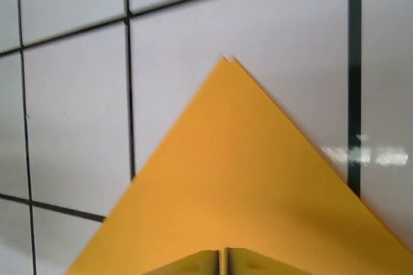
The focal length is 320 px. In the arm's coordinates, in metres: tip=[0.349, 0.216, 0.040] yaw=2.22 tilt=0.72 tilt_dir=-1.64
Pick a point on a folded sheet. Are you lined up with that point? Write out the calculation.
Folded sheet: at (233, 184)
Spot straight below the gripper: (269, 238)
Error right in the image ≈ -0.014 m
Error up in the image ≈ 0.019 m
Image right, in the arm's axes = (cos(yaw), sin(yaw)) = (cos(2.22), sin(2.22)) = (-0.605, 0.797)
Image up, in the arm's axes = (-sin(yaw), cos(yaw)) = (-0.797, -0.605)
Move = error right × image right + error up × image up = -0.014 × (-0.605, 0.797) + 0.019 × (-0.797, -0.605) = (-0.007, -0.023) m
Target = tip + move = (0.349, 0.216) + (-0.007, -0.023) = (0.342, 0.193) m
Distance to move = √((-0.007)² + (-0.023)²) = 0.024 m
Lined up (within 0.02 m)? 0.024 ≥ 0.02, so no
